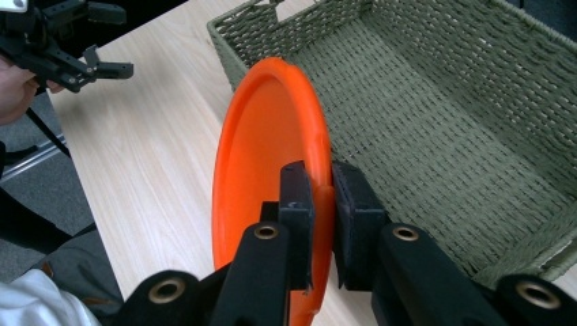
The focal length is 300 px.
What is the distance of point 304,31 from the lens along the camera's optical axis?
1.399 ft

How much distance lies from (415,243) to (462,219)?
0.32 meters

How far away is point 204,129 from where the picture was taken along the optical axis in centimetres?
42.3

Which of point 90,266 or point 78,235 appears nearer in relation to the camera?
point 90,266

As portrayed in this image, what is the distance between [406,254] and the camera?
0.06 meters

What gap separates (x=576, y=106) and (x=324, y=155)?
35.0 centimetres

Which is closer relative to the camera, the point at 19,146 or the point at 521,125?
the point at 521,125

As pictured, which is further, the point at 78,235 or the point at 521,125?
the point at 78,235

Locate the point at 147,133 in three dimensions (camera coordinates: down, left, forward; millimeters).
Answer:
(-43, 206, 432)

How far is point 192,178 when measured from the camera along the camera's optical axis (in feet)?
1.29

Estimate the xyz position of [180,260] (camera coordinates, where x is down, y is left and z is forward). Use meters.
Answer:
(0.116, 0.129, 0.352)

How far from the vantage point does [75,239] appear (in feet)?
1.59

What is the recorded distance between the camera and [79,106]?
0.47 m

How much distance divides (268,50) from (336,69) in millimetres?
102

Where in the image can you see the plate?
(263, 148)

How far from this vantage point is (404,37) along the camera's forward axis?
1.447 ft

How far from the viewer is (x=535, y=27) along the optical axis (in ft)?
0.95

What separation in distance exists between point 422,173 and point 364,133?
8.7 centimetres
